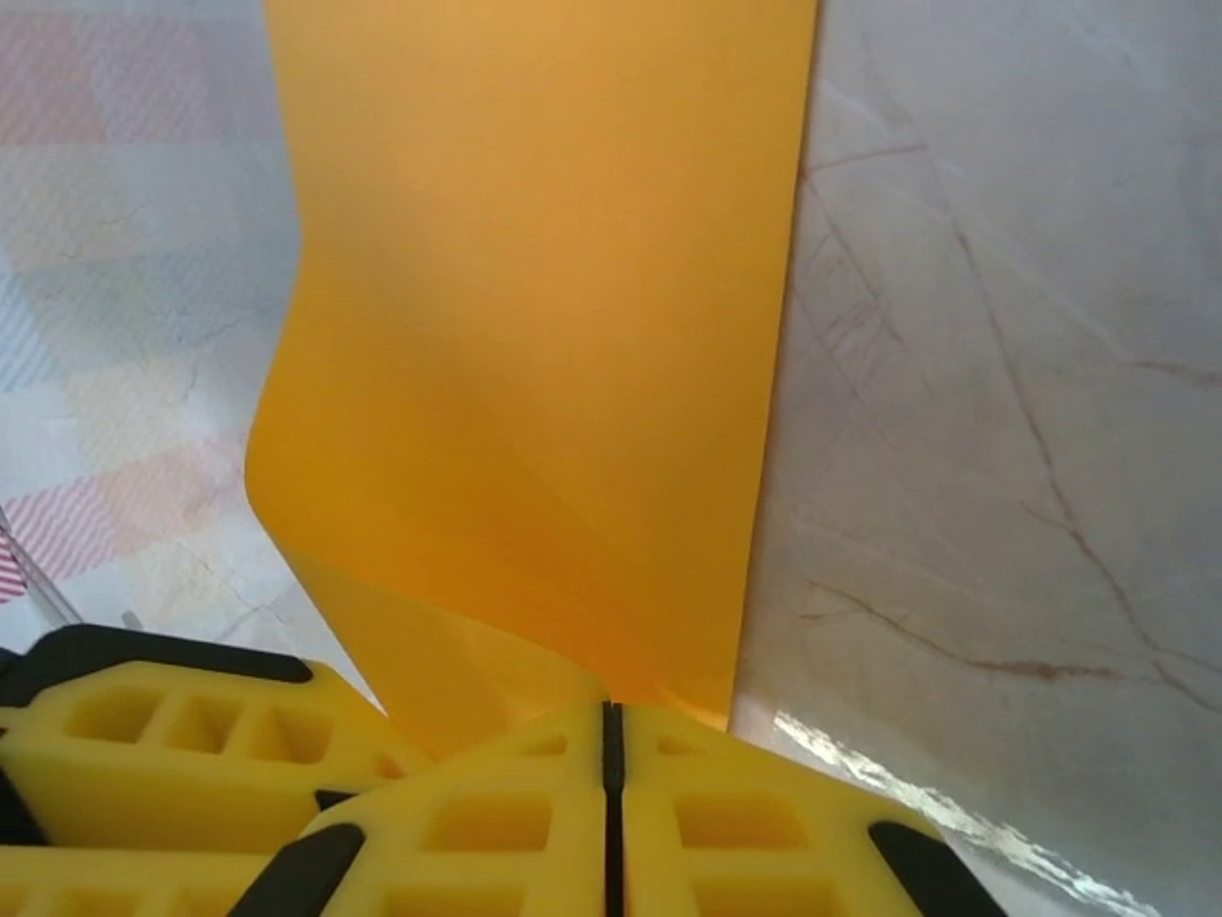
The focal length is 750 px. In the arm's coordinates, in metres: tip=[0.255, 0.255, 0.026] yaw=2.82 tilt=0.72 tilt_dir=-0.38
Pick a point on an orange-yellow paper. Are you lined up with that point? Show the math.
Orange-yellow paper: at (510, 421)
Going straight down, the gripper lands at: (686, 681)
Offset right in the picture: about -0.031 m
Offset up in the picture: about 0.032 m
Picture right, in the arm's axes = (cos(yaw), sin(yaw)) = (cos(2.82), sin(2.82)) = (-0.949, 0.316)
Picture up, in the arm's axes = (-sin(yaw), cos(yaw)) = (-0.316, -0.949)
Move = offset right * picture right + offset up * picture up = -0.031 * (-0.949, 0.316) + 0.032 * (-0.316, -0.949) = (0.019, -0.040) m
Target = tip + move = (0.255, 0.255) + (0.019, -0.040) = (0.274, 0.215) m
Distance to move = sqrt(0.019^2 + (-0.040)^2) = 0.044 m
Lined up (within 0.02 m)? 0.044 >= 0.02, so no
